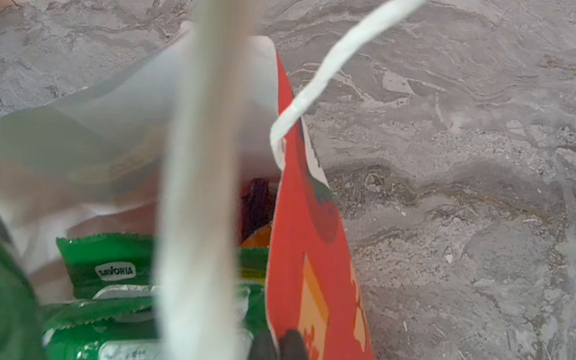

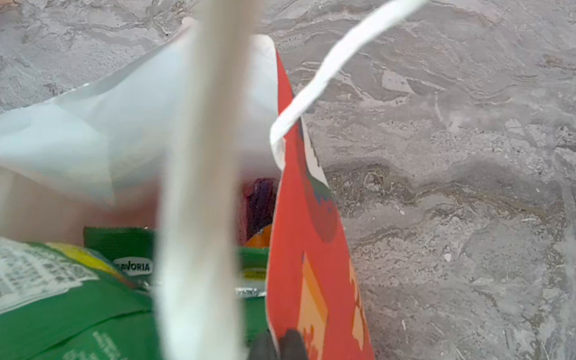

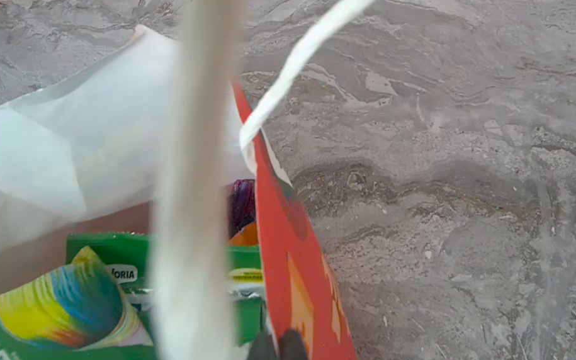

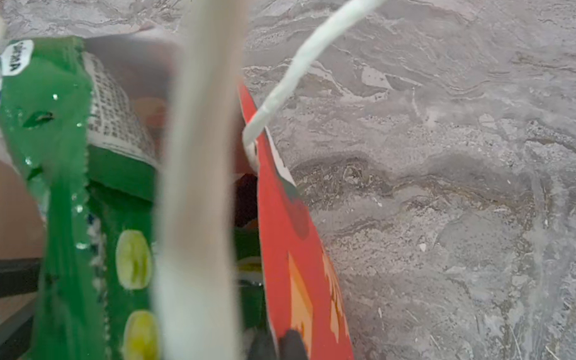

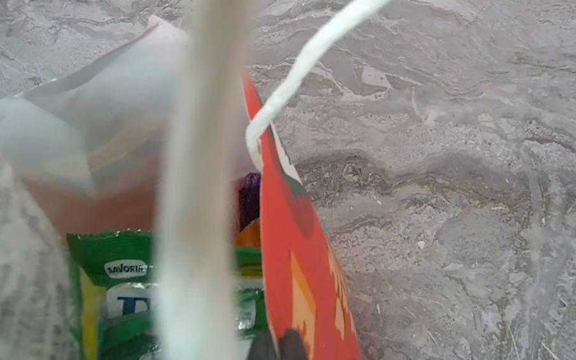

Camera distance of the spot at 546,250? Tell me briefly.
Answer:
The spot at 546,250 is at a depth of 331 millimetres.
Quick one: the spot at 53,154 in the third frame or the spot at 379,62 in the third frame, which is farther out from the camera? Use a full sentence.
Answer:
Looking at the spot at 379,62 in the third frame and the spot at 53,154 in the third frame, the one further back is the spot at 379,62 in the third frame.
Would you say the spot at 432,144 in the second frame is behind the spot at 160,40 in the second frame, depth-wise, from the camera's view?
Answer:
no
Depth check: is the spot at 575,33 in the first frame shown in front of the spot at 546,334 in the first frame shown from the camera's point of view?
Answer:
no
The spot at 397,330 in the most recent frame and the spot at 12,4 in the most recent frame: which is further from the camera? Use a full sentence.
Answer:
Comparing how far the spot at 397,330 in the most recent frame and the spot at 12,4 in the most recent frame are from the camera, the farther is the spot at 12,4 in the most recent frame.
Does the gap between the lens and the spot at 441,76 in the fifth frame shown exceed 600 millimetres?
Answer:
no
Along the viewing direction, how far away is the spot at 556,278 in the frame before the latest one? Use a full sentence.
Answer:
Measured from the camera, the spot at 556,278 in the frame before the latest one is 321 millimetres away.
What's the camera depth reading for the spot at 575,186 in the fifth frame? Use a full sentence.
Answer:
The distance from the camera to the spot at 575,186 in the fifth frame is 342 millimetres.
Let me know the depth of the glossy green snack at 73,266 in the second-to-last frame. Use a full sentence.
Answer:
The image puts the glossy green snack at 73,266 in the second-to-last frame at a depth of 107 millimetres.
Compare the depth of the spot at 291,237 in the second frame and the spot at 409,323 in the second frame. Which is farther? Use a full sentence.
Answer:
Depth comparison of the spot at 291,237 in the second frame and the spot at 409,323 in the second frame: the farther is the spot at 409,323 in the second frame.
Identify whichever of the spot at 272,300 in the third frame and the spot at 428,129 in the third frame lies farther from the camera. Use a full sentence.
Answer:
Checking the spot at 272,300 in the third frame against the spot at 428,129 in the third frame, the farther from the camera turns out to be the spot at 428,129 in the third frame.
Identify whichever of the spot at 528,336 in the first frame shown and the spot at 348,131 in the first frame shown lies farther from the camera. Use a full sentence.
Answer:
When the spot at 528,336 in the first frame shown and the spot at 348,131 in the first frame shown are compared by camera distance, the farther is the spot at 348,131 in the first frame shown.
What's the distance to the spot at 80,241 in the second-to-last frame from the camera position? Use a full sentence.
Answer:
The spot at 80,241 in the second-to-last frame lies at roughly 107 millimetres from the camera.
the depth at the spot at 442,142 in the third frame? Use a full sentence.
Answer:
The distance between the camera and the spot at 442,142 in the third frame comes out to 380 millimetres.
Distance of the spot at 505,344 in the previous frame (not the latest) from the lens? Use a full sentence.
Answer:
The spot at 505,344 in the previous frame (not the latest) has a depth from the camera of 315 millimetres.
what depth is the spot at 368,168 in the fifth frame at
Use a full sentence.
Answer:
The distance between the camera and the spot at 368,168 in the fifth frame comes out to 389 millimetres.
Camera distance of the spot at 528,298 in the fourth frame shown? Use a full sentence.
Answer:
Seen from the camera, the spot at 528,298 in the fourth frame shown lies at a depth of 321 millimetres.
